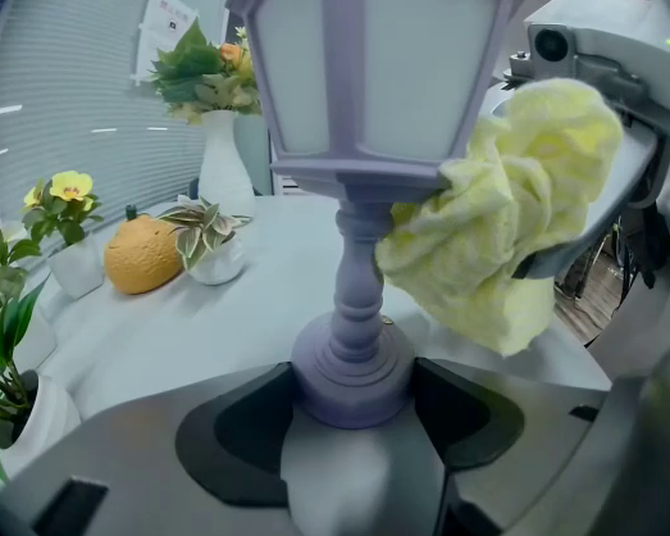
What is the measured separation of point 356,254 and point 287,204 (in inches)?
18.70

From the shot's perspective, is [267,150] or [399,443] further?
[267,150]

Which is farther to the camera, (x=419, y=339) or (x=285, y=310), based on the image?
(x=285, y=310)

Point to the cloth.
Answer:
(502, 230)

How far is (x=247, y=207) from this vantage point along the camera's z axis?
1.135 ft

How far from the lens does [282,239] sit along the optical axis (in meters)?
0.289

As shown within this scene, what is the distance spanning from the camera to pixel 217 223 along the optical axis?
0.153 m

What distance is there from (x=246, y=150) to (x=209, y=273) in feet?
7.165

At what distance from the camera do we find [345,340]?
73 millimetres

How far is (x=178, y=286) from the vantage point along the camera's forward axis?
0.603 feet

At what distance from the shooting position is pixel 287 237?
0.292 meters

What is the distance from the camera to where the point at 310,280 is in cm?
19.7

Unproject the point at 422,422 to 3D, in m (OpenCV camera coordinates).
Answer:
(0.045, 0.084, 0.082)

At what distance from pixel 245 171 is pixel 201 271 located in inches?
9.89

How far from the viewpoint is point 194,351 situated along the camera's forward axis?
4.69 inches

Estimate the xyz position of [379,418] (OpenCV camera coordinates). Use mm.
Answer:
(21, 75, 80)

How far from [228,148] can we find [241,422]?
14.92 inches

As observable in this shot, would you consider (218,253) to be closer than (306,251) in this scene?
Yes
